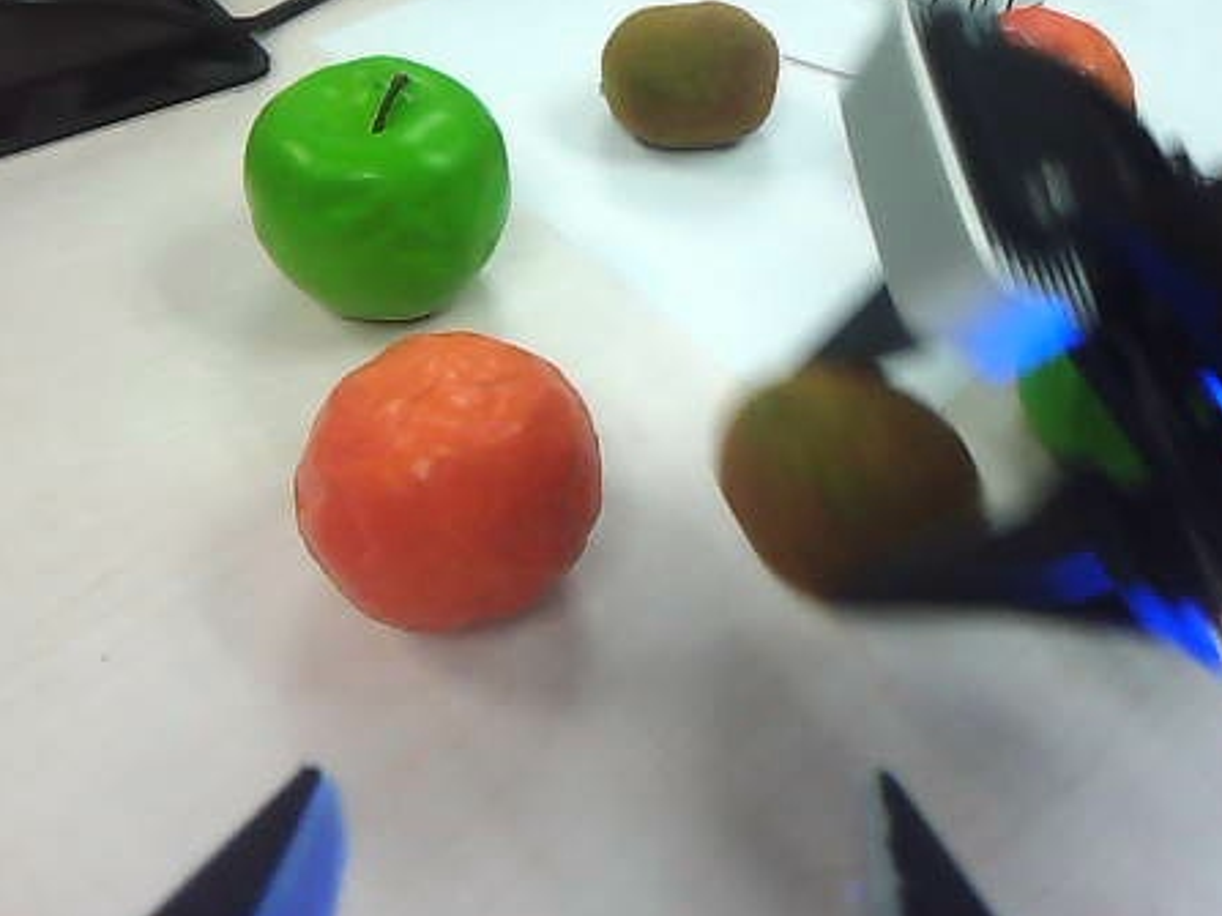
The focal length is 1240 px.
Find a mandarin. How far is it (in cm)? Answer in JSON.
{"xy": [446, 482], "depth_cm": 28.8}
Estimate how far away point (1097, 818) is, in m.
0.321
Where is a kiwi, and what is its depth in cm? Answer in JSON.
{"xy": [693, 75], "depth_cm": 46.4}
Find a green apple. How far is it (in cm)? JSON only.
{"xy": [375, 187], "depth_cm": 36.3}
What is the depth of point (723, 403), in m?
0.404
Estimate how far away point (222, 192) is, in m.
0.446
